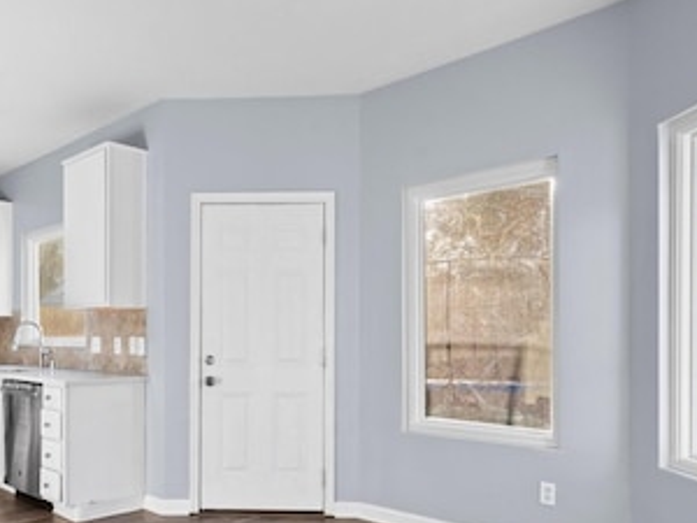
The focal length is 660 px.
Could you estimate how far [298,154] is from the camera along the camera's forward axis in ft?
14.3

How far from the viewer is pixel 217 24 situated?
11.2 feet

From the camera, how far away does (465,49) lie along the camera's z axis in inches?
155

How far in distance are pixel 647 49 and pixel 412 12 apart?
103 cm

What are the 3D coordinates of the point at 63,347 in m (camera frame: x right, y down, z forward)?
(-2.30, 0.68, 4.99)

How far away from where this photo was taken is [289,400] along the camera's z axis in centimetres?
417

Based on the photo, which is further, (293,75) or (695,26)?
(293,75)

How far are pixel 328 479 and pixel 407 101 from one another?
92.1 inches

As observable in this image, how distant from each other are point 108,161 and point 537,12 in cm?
253

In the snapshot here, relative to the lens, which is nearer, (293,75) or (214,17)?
(214,17)

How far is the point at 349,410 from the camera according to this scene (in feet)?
13.7

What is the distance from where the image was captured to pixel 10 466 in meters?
4.16

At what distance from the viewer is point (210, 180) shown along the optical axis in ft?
14.1

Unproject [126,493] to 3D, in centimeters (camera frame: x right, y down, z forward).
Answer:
(-143, 150, 396)

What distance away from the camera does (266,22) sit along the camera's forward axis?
11.3 feet

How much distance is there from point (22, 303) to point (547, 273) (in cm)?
427

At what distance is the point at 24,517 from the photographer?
12.2 feet

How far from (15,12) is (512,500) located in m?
3.49

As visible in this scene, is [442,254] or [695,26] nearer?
[695,26]

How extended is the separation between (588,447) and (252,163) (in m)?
2.51

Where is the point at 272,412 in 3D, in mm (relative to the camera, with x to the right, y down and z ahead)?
(-488, 965, 4148)
